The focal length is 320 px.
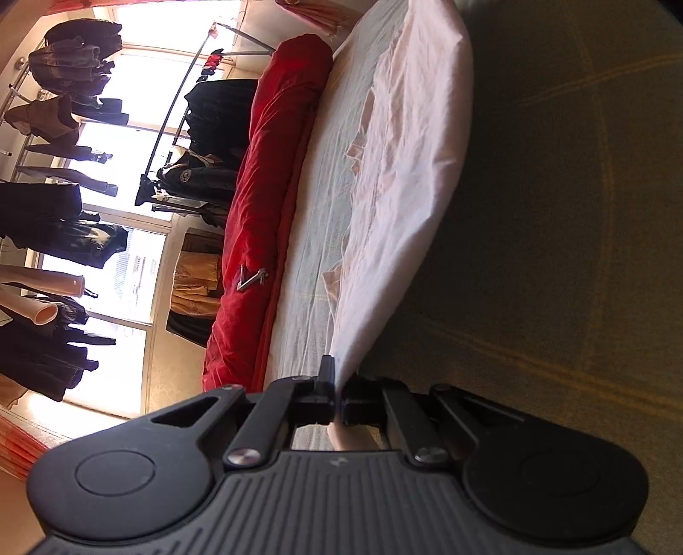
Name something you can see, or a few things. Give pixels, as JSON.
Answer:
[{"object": "pale pink garment", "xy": [410, 179]}]

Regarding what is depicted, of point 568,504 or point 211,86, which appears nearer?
point 568,504

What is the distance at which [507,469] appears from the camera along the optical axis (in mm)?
51

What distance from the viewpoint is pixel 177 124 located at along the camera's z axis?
6.798 feet

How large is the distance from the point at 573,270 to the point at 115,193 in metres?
2.440

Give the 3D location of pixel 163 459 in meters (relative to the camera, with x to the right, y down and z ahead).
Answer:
(-0.038, 0.037, 0.054)

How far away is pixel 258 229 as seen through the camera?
2.359 feet

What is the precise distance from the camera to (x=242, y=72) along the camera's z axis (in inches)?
87.79

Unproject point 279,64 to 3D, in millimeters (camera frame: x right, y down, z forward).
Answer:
(-167, -636, 733)

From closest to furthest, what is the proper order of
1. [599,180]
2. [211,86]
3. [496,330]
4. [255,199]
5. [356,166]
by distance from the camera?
1. [599,180]
2. [496,330]
3. [356,166]
4. [255,199]
5. [211,86]

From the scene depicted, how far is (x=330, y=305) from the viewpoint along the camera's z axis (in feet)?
1.186

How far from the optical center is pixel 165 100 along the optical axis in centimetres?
202.7

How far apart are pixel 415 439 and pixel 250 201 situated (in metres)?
0.723

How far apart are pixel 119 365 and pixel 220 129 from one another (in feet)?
6.306

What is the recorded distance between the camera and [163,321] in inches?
84.34

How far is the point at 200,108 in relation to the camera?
159.1 cm

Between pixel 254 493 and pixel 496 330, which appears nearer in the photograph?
pixel 254 493

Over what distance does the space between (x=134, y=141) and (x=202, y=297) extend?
5.047 feet
